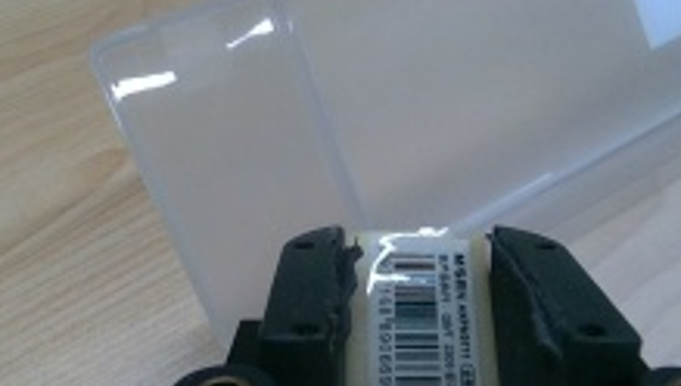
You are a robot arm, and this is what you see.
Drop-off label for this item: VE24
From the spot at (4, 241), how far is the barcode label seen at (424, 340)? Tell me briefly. About 14.3 cm, straight-line.
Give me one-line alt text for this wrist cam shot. Black gripper jaws around a pale barcoded item, with a clear plastic container on a light wood-grain surface behind.
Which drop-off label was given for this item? The drop-off label is VE24.
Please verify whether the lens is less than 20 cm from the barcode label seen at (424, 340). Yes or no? yes
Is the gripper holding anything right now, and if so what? Yes, there's a pale item with a printed barcode label between its two black jaws.
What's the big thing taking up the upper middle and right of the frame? It's a clear plastic container or tray with a raised rim.
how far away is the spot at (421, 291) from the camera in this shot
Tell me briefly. It's about 10.3 cm away.
